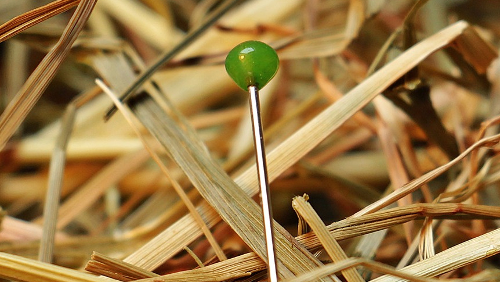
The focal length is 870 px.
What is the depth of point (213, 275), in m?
0.064
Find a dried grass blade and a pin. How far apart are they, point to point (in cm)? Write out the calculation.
Dried grass blade: at (302, 140), depth ≈ 7.2 cm
Pin: at (254, 78), depth ≈ 6.8 cm
Offset across the image ≈ 0.6 cm
Depth offset = 7.2 - 6.8 = 0.4 cm
Distance = √(offset across the image² + depth offset²) = √(0.6² + 0.4²) = 0.7 cm
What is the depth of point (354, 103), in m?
0.073
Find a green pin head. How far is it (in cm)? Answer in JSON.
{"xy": [252, 64], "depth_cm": 6.7}
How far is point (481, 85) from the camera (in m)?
0.083
